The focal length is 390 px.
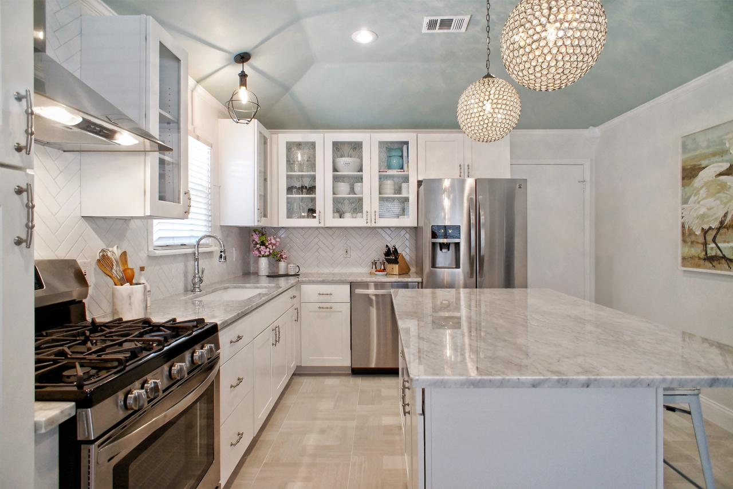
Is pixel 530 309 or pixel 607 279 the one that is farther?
pixel 607 279

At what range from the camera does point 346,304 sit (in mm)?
3639

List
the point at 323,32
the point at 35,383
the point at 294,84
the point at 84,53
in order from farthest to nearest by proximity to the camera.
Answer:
the point at 294,84 → the point at 323,32 → the point at 84,53 → the point at 35,383

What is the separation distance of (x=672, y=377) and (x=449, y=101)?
312cm

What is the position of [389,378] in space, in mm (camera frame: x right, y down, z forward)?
(214, 1230, 3609)

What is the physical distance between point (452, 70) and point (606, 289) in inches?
103

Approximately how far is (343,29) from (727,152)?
106 inches

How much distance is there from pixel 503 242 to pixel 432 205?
70 cm

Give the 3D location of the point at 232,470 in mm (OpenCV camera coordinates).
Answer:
(-694, 1174, 2031)

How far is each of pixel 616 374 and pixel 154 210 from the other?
1.88 meters

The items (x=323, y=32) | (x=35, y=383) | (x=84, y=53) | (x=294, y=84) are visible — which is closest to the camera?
(x=35, y=383)

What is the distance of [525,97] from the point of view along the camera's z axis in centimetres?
359

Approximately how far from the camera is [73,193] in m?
1.75

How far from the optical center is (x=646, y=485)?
107 cm

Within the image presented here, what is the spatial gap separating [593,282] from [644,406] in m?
3.46

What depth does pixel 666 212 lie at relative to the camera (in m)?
3.09

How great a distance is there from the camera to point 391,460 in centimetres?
227

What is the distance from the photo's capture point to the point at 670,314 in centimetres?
305

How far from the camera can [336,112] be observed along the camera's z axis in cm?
379

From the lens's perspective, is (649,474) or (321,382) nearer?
(649,474)

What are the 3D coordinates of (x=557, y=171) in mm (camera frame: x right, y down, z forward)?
(2022, -776, 4145)

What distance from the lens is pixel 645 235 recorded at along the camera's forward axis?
334cm

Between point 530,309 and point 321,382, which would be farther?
point 321,382
